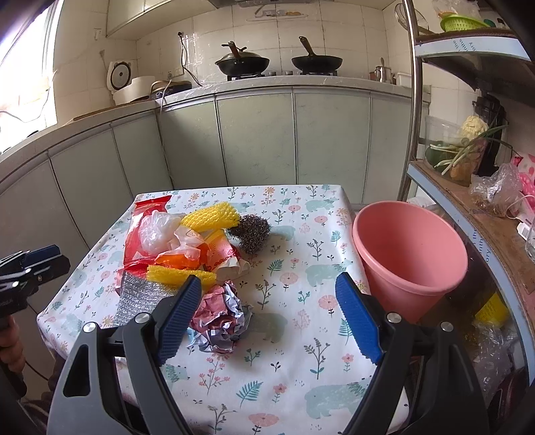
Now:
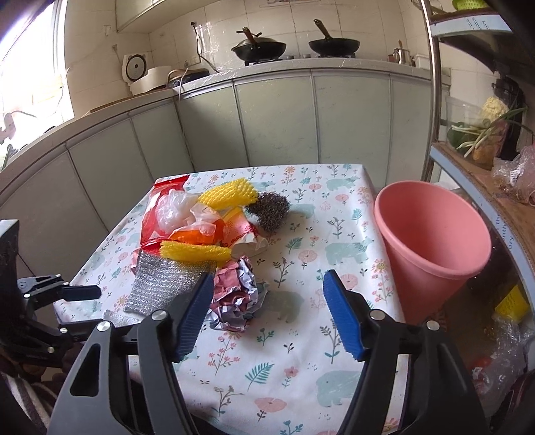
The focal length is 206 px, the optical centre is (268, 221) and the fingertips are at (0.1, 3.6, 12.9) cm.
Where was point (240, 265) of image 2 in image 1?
[226, 290]
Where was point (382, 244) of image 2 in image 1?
[360, 265]
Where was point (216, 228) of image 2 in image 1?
[200, 253]
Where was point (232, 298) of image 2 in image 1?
[220, 322]
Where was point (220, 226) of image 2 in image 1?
[204, 250]
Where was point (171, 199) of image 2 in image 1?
[154, 220]
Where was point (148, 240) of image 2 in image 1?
[132, 261]
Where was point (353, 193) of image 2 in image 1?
[332, 215]
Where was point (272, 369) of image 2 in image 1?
[261, 387]
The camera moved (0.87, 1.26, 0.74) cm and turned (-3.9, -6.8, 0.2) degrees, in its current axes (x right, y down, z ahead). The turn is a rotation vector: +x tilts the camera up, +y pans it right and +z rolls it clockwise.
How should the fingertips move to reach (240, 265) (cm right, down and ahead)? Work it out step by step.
In image 1: (226, 290)
Lens distortion: too large to triangulate
Depth ~ 19.8 cm
Right of the camera = (x - centre x) * depth / focal length = (240 - 268) * 19.8 / 206 = -2.7 cm
Down from the camera = (y - centre y) * depth / focal length = (265 - 221) * 19.8 / 206 = 4.2 cm
Offset = (right, down, depth) - fingertips = (-2.7, 4.2, 19.8) - (0.1, 3.6, 12.9) = (-2.8, 0.6, 6.9) cm
Between the fingers? no
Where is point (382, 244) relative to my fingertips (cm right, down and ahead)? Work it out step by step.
In image 1: (360, 265)
Lens distortion: too large to triangulate
Depth ~ 23.1 cm
Right of the camera ~ 14.4 cm
Down from the camera ~ 2.9 cm
Offset = (right, down, depth) - fingertips = (14.4, 2.9, 23.1) - (0.1, 3.6, 12.9) = (14.3, -0.7, 10.2) cm
Between the fingers? no
